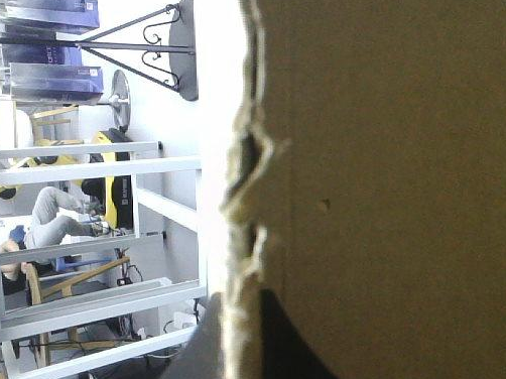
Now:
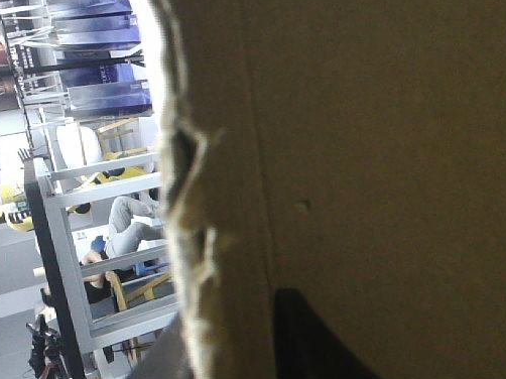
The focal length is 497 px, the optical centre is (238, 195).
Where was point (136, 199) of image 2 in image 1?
[65, 191]
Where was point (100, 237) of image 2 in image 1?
[20, 227]
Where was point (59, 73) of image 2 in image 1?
[2, 46]
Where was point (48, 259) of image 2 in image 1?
out of view
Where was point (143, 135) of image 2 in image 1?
[80, 127]
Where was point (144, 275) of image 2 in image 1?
[63, 272]
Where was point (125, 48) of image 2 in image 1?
[76, 32]
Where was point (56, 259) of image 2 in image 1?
out of view
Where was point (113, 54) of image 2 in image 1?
[60, 36]
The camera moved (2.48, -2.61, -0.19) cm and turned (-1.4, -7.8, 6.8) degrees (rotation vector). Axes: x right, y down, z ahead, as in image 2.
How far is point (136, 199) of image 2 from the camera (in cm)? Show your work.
Match in image 1: (65, 191)
Lens distortion: small
With the camera's turn undone = (65, 191) rotated by (1.4, 7.8, -6.8) degrees = (138, 195)
Disparity in y = 195 - 199 = -4 px, too small to triangulate
Estimated depth ~ 372.1 cm
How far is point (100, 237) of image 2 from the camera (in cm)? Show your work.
Match in image 1: (20, 227)
Lens distortion: small
With the camera's turn undone = (20, 227) rotated by (1.4, 7.8, -6.8) degrees = (101, 234)
Disparity in y = 234 - 237 = -3 px, too small to triangulate
Estimated depth ~ 374.1 cm
